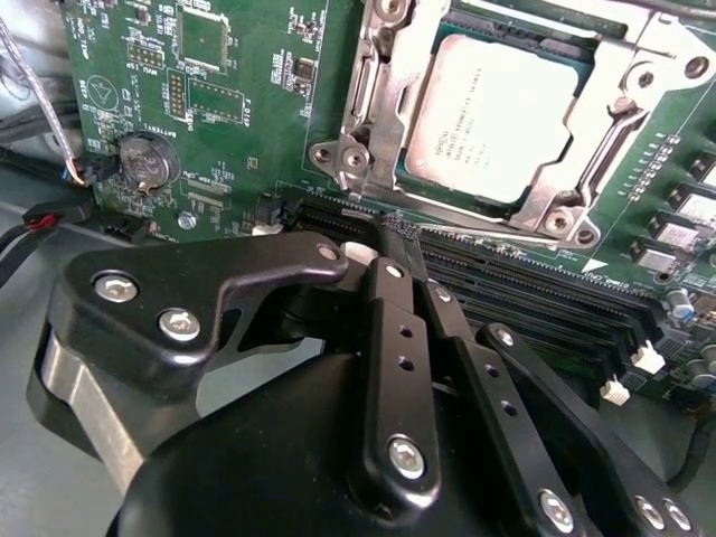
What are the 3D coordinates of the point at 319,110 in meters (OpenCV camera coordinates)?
(-0.012, -0.052, 0.147)

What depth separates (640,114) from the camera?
4.77 inches

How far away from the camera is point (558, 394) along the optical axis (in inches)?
4.05

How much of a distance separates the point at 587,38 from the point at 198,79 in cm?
12.0

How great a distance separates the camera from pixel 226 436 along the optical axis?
6.3cm

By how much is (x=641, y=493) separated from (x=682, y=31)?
110mm

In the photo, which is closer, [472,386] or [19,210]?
[472,386]

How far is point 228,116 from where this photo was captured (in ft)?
0.511

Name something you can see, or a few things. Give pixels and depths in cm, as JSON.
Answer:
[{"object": "coin battery", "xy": [148, 160], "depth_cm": 16.7}, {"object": "cpu cover", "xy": [386, 96], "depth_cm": 13.2}, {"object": "thin silver locking lever", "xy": [492, 237], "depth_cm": 15.9}]

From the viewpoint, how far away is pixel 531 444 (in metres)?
0.077

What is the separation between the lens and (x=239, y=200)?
17.6 centimetres

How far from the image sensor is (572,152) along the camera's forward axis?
13.0cm

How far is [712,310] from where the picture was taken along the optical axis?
157 mm

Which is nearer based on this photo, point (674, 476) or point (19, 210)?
point (674, 476)

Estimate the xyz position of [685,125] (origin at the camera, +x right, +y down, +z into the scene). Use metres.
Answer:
(0.094, -0.040, 0.125)

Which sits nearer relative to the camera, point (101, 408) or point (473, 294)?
point (101, 408)

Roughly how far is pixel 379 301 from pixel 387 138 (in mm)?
62

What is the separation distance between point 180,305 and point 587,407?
3.61 inches
